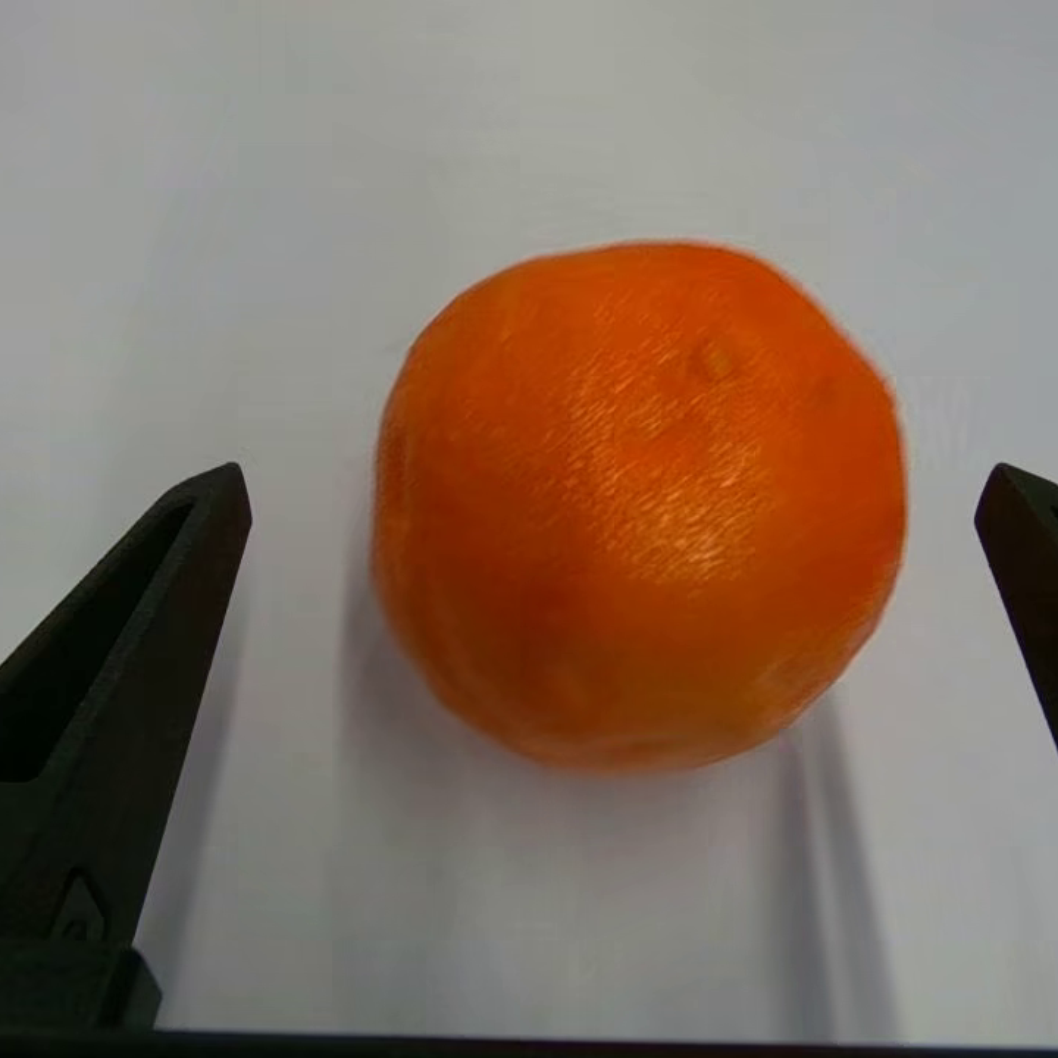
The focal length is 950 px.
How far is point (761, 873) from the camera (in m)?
0.156
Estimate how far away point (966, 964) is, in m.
0.152
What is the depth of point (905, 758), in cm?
16.9
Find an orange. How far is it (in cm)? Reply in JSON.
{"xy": [641, 538], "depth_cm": 10.8}
